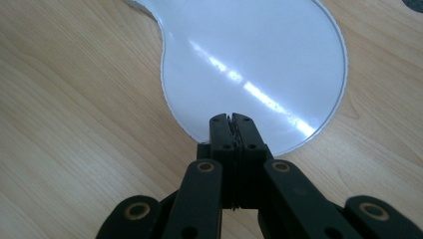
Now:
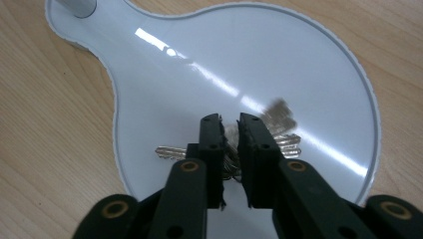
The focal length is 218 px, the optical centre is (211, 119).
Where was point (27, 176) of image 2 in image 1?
[92, 100]
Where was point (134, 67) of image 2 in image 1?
[177, 20]
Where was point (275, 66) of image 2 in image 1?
[279, 24]
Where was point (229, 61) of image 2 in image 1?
[247, 19]
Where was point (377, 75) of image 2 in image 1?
[351, 35]
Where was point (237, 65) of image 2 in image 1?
[252, 22]
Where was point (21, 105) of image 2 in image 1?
[88, 47]
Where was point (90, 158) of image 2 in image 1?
[139, 88]
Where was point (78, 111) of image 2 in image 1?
[131, 53]
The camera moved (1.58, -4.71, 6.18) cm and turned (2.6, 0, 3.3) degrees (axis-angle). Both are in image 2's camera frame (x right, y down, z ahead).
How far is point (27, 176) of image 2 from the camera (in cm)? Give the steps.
Match in image 1: (92, 100)
Lens distortion: small
Without the rotation = (92, 100) rotated by (-2.6, 0, -3.3) degrees = (92, 117)
Shift in x = 92 - 27 = 65 px
Pixels from centre = 92 - 211 = -119 px
Depth = (focal length * move right - pixels from centre * move ahead) / shift = (218 * 1.58 - (-119) * 6.18) / 65 = (344.44 - (-735.42)) / 65 = 1079.86 / 65 = 16.6 cm
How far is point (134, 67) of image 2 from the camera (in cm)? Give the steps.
Match in image 1: (177, 20)
Lens distortion: small
Without the rotation = (177, 20) rotated by (-2.6, 0, -3.3) degrees = (172, 34)
Shift in x = 172 - 134 = 38 px
Pixels from centre = 172 - 211 = -39 px
Depth = (focal length * move right - pixels from centre * move ahead) / shift = (218 * 1.58 - (-39) * 6.18) / 38 = (344.44 - (-241.02)) / 38 = 585.46 / 38 = 15.4 cm
